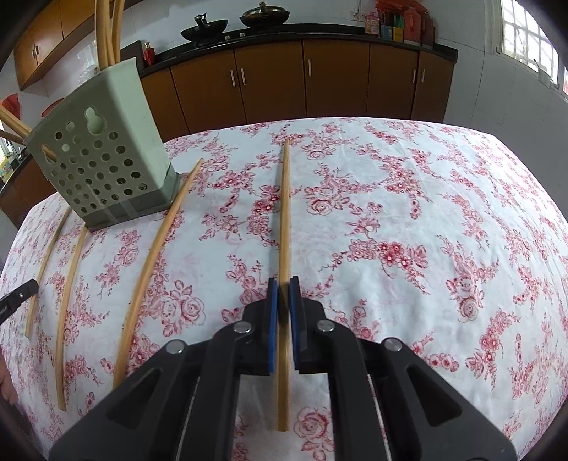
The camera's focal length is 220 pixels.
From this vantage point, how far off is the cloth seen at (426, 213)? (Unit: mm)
162 mm
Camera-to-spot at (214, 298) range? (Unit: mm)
131 mm
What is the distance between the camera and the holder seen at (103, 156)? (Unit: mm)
129 mm
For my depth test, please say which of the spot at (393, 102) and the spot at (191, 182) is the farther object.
the spot at (393, 102)
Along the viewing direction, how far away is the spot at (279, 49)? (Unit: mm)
892 mm
